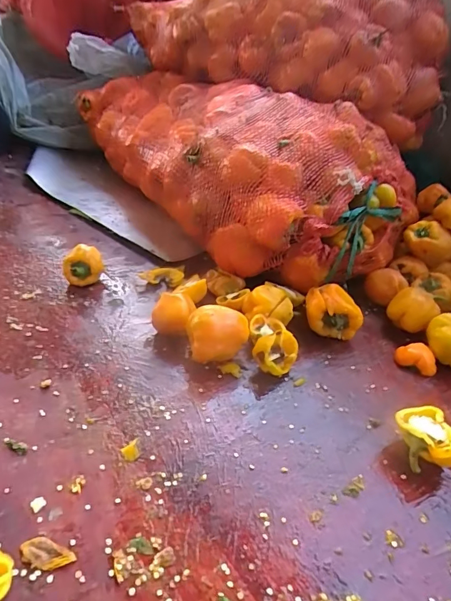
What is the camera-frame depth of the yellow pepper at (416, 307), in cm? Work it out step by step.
Edge pixels: (428, 293), (396, 326)
Physical size across the line of sight ≈ 6.9 cm
Size in pixels = √((428 - 396)² + (326 - 293)²) = 46 px
Focal length ≈ 420 px
Distance from the camera = focal length · physical size / size in pixels = 420 · 6.9 / 46 = 63.0 cm
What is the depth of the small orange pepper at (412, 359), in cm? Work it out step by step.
Edge pixels: (395, 351), (436, 368)
Physical size across the line of sight ≈ 6.1 cm
Size in pixels = √((436 - 395)² + (368 - 351)²) = 44 px
Distance from the camera = focal length · physical size / size in pixels = 420 · 6.1 / 44 = 58.2 cm
